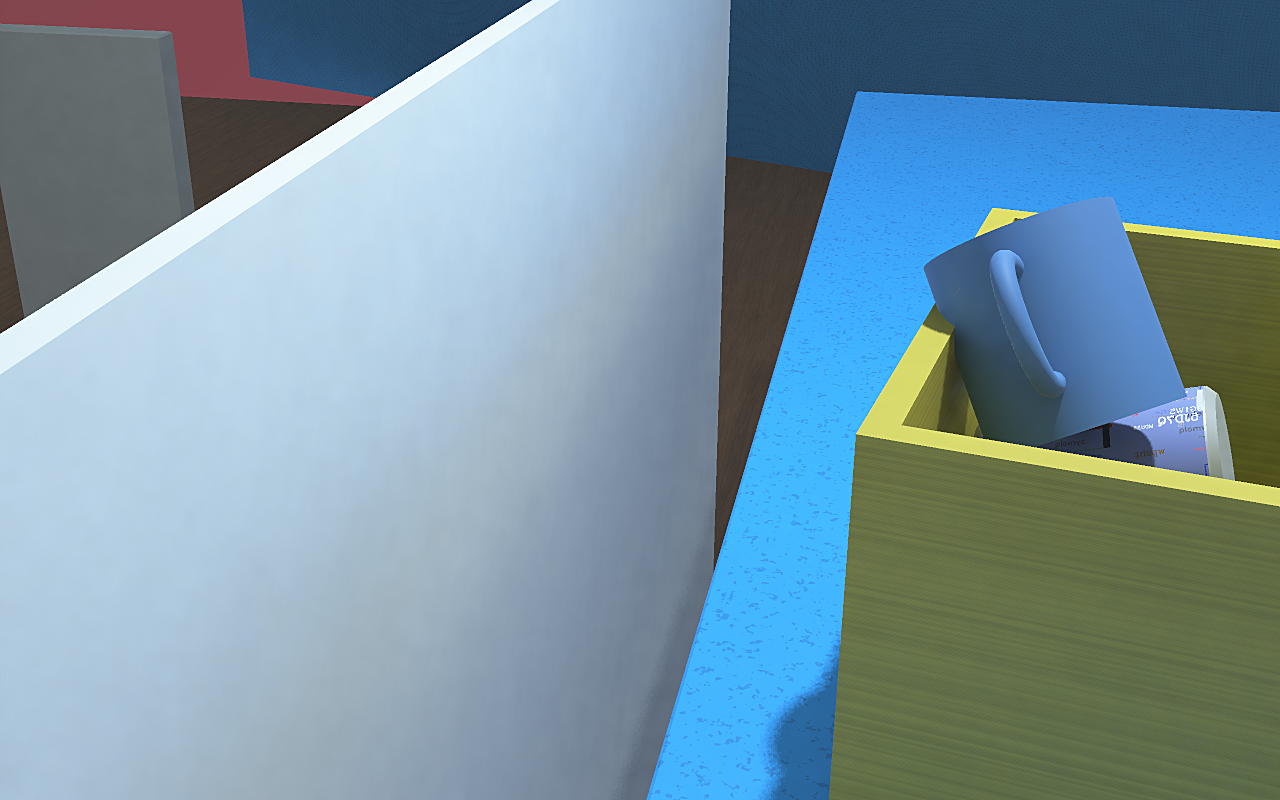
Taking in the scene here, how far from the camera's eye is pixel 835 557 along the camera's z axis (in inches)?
34.71

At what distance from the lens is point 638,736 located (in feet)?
5.849

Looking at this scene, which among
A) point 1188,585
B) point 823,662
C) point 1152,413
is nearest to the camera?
point 1188,585

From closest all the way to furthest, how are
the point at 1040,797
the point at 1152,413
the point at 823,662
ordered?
1. the point at 1040,797
2. the point at 1152,413
3. the point at 823,662

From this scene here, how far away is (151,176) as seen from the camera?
301.7cm

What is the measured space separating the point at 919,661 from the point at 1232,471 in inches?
9.08

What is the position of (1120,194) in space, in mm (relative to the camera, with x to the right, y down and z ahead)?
(517, -221, 1574)

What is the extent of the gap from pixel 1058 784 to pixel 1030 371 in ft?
0.522

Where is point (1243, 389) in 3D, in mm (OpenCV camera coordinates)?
(314, -5, 761)

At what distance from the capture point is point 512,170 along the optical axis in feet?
3.353

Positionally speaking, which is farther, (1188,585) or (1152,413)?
(1152,413)

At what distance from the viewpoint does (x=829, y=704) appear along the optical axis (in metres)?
0.749

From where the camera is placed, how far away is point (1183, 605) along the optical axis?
512 mm

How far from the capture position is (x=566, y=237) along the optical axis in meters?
1.196

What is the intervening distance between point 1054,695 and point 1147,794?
5.1 cm

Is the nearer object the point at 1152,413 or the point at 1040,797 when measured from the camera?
the point at 1040,797

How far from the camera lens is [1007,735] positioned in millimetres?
560

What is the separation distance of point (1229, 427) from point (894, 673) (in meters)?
0.308

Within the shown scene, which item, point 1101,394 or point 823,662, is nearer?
point 1101,394

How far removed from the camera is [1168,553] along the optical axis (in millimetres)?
507

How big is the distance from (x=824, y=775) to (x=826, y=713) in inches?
1.92

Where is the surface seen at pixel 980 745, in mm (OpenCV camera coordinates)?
(132, 134, 566)

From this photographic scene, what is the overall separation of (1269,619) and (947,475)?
0.389 feet
